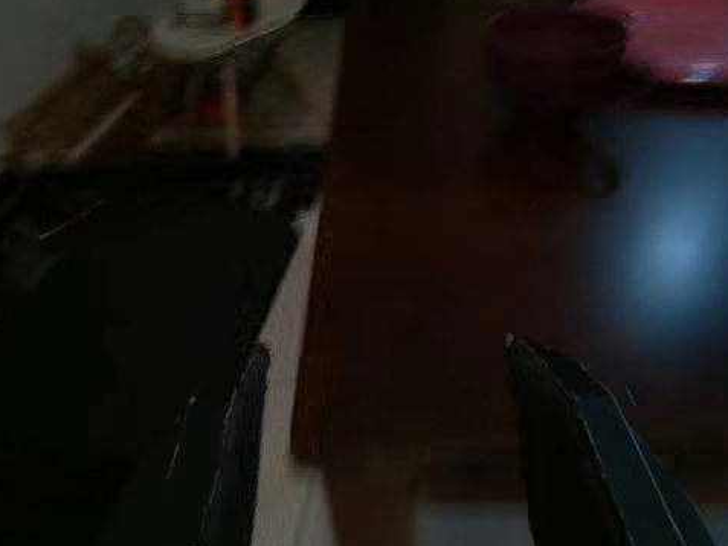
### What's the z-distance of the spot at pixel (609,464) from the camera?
3.0 inches.

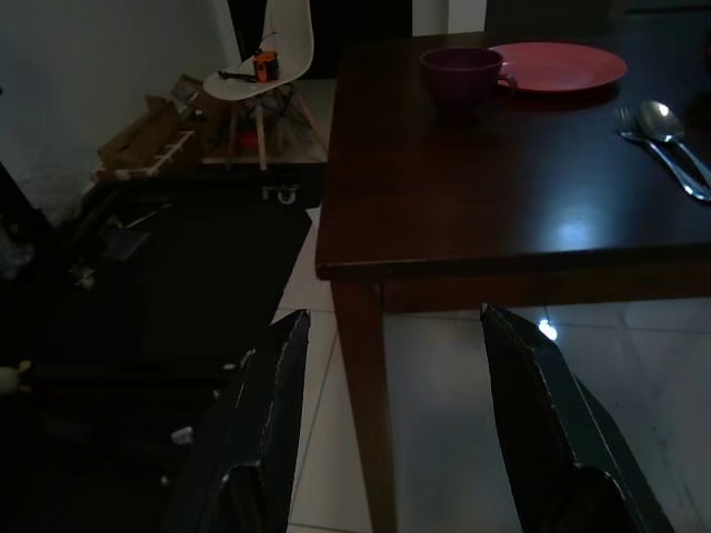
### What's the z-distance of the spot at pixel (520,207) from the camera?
15.1 inches.

